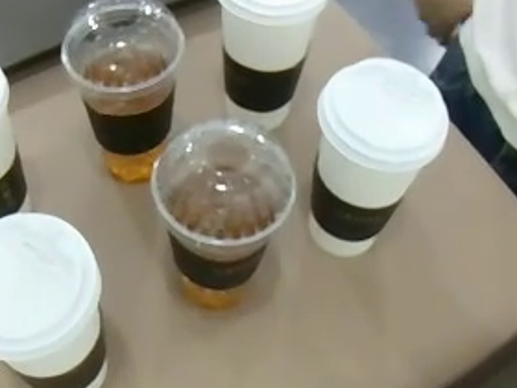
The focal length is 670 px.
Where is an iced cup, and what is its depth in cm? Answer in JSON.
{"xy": [224, 181], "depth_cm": 40.4}
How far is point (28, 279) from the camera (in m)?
0.365
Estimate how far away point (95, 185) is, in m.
0.591
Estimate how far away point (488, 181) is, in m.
0.609
